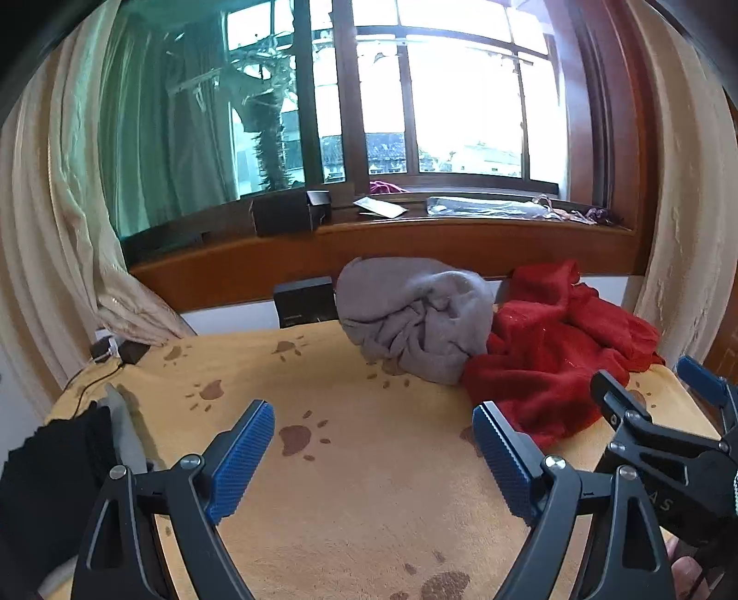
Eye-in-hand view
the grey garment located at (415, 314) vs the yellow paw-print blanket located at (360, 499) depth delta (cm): 16
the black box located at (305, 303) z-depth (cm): 45
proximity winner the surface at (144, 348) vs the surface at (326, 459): surface at (326, 459)
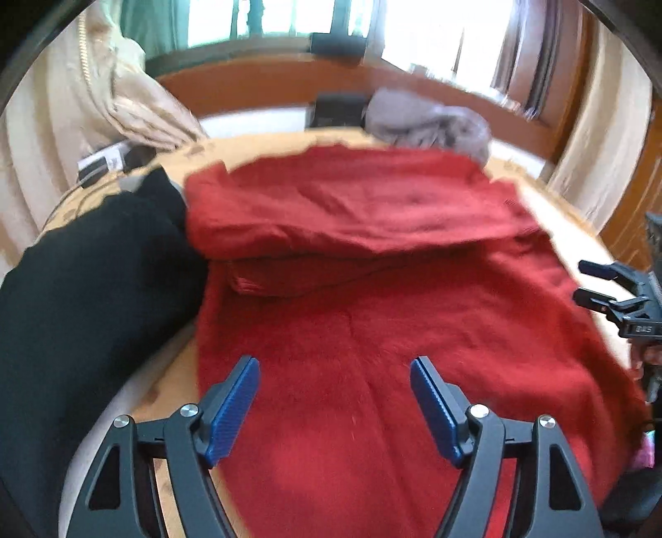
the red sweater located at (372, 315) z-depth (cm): 17
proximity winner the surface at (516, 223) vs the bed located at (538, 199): surface at (516, 223)
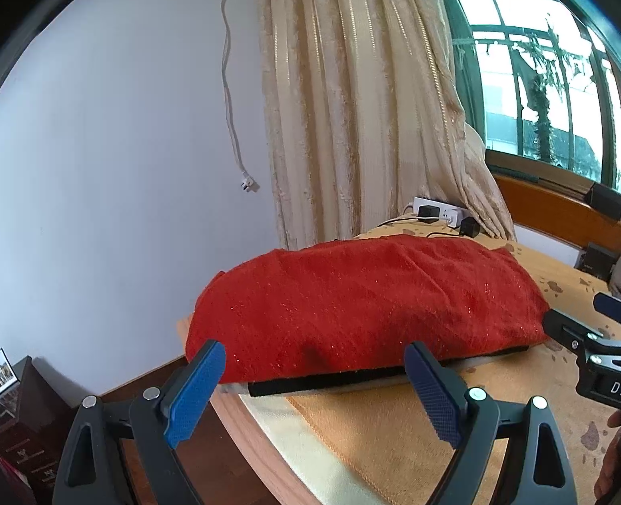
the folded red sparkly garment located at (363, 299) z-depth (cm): 25
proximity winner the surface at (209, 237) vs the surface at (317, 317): surface at (317, 317)
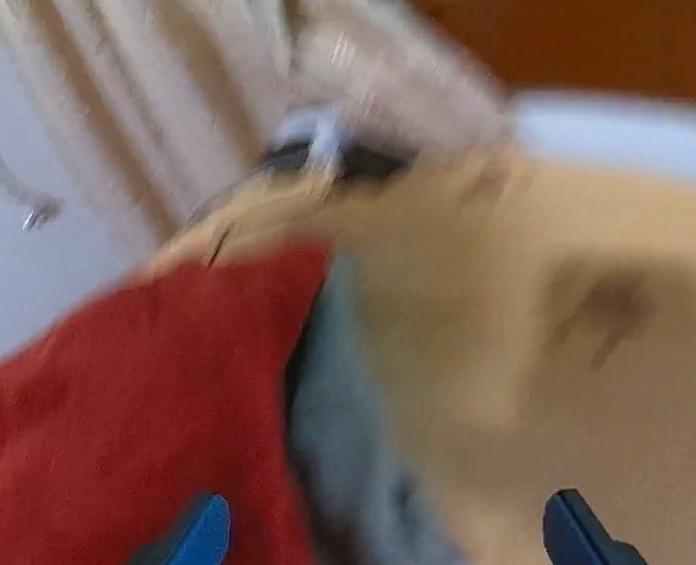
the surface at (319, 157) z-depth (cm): 38
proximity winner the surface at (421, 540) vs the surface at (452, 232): surface at (421, 540)
